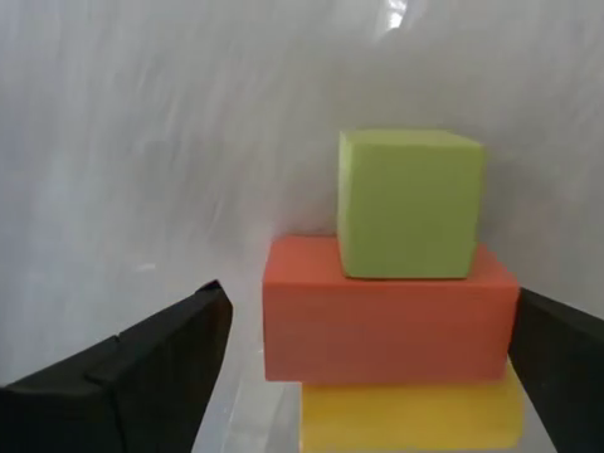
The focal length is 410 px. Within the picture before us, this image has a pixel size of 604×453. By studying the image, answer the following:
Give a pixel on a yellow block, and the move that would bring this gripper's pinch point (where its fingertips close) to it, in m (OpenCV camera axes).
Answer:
(408, 415), offset (0.008, 0.026, -0.011)

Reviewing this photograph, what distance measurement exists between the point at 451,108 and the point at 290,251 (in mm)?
57

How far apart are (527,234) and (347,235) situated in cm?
6.5

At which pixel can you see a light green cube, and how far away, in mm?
(409,200), 85 mm

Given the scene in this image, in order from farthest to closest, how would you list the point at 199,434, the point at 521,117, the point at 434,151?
the point at 199,434, the point at 521,117, the point at 434,151

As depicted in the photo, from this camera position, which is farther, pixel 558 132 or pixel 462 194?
pixel 558 132

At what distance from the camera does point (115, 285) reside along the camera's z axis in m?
0.12

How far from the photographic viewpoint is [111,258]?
0.12 m

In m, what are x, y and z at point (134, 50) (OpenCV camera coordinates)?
(-0.041, -0.043, 0.103)

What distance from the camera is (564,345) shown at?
7.7 cm

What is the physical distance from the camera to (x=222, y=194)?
4.53 inches

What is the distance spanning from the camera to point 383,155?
0.08 m

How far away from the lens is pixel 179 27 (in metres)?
0.10

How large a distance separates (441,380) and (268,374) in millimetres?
41

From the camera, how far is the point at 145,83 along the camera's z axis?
10.5 cm

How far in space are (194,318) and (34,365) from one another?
83mm

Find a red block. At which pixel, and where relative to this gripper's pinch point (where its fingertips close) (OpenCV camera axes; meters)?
[389, 313], offset (0.002, 0.000, -0.017)

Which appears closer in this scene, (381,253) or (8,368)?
(381,253)

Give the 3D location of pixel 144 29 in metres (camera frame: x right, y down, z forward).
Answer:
(-0.038, -0.048, 0.101)

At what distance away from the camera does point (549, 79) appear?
104 millimetres
